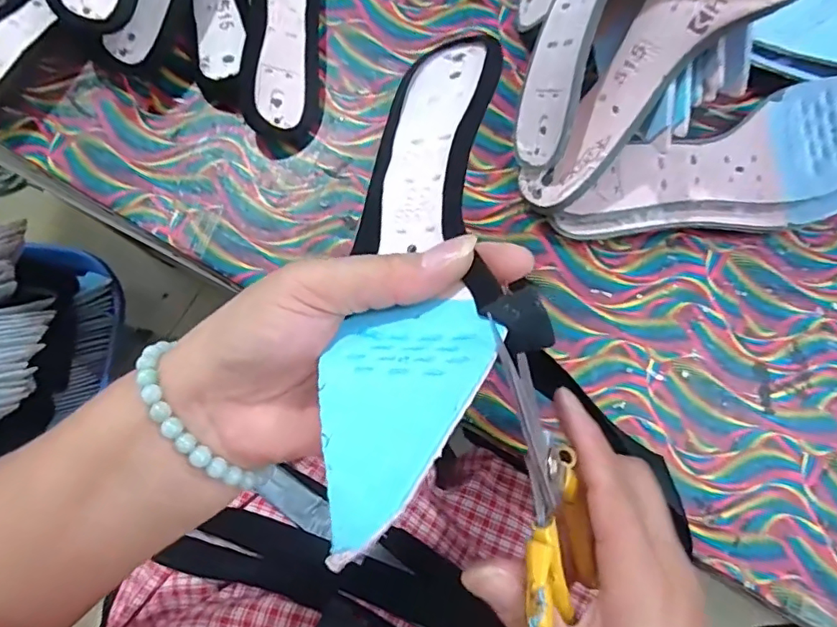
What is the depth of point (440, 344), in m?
0.192
